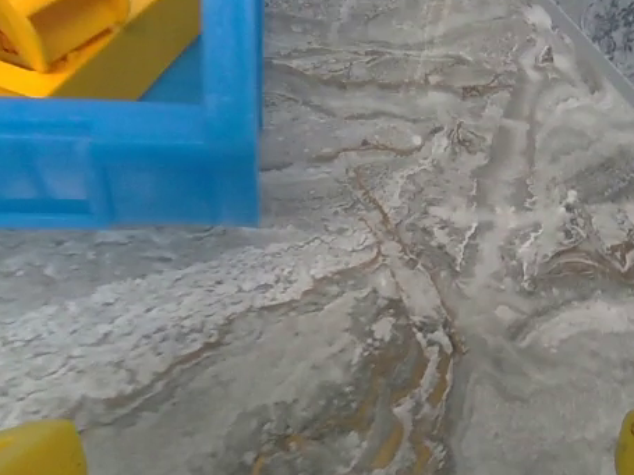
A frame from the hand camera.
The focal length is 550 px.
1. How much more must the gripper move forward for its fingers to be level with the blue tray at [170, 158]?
About 5.7 cm
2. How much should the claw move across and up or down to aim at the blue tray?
Left by 4.3 cm and up by 3.3 cm
